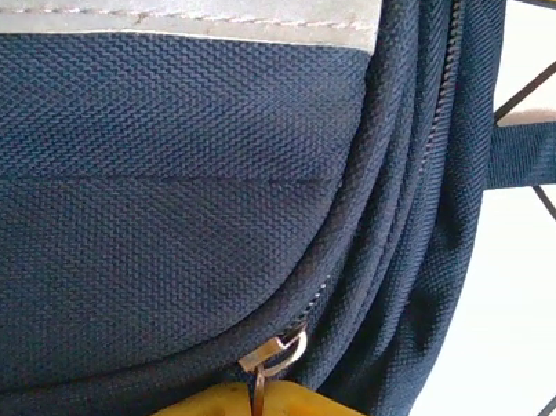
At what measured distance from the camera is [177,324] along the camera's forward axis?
0.287ft

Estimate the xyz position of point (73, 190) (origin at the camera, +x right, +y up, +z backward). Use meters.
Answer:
(-0.032, 0.003, -0.085)

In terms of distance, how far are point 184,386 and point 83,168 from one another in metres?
0.039

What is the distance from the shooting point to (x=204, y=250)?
8.8 cm

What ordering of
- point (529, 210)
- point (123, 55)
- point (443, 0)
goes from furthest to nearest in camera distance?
point (529, 210)
point (443, 0)
point (123, 55)

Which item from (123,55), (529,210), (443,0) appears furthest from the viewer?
(529,210)

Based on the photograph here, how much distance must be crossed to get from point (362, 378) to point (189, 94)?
0.075 metres

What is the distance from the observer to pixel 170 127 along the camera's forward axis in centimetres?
8.4

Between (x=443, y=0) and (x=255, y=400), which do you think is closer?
(x=255, y=400)

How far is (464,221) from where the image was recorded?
0.428 feet

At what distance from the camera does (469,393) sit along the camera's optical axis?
20.2 cm

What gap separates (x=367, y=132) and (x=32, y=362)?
0.067 meters

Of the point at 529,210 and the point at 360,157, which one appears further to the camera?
the point at 529,210

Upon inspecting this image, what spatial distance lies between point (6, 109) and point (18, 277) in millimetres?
26

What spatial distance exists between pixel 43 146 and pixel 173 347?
0.038 metres

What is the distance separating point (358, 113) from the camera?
9.3cm

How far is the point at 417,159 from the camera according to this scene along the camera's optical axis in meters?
0.108

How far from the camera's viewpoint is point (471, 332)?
0.205 m

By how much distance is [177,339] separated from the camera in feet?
0.288

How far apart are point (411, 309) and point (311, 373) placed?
33mm

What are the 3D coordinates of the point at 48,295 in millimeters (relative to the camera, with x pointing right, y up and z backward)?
(-36, -14, -84)

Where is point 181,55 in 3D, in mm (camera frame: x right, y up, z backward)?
(-14, 23, -81)
